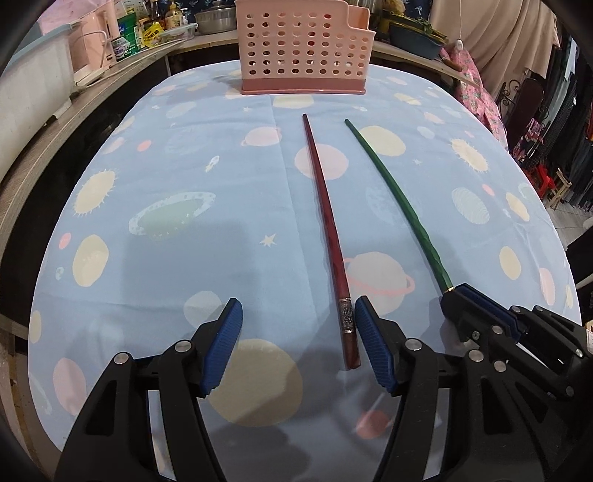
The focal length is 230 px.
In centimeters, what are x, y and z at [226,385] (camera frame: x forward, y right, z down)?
(10.1, -3.8, 7.8)

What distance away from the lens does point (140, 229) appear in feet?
0.48

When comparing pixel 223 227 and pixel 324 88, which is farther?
pixel 324 88

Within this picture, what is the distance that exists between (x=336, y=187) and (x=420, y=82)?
46.8cm

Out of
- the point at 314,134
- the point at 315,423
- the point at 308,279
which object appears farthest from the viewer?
the point at 314,134

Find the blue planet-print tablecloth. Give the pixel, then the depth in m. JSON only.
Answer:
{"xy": [178, 178], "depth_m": 0.176}

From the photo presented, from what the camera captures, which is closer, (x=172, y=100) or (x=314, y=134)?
(x=314, y=134)

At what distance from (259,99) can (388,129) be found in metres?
0.17

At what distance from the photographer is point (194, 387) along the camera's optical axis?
2.36 inches

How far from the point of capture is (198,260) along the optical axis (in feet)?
0.45

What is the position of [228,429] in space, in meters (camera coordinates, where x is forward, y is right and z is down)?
(0.087, -0.037, 0.102)

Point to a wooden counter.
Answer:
[44, 148]

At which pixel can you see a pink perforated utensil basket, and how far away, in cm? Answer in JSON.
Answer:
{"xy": [304, 48], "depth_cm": 21.6}

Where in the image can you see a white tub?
[26,92]

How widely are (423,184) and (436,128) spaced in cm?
14.5

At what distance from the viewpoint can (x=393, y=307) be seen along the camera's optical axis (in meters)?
0.13

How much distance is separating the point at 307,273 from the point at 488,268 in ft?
0.51

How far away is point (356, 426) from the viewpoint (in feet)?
0.30

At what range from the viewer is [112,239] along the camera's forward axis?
0.14 m

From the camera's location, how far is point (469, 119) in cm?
30.2

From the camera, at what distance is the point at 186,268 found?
134mm

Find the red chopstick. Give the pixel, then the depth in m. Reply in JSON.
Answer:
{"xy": [330, 230], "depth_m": 0.151}
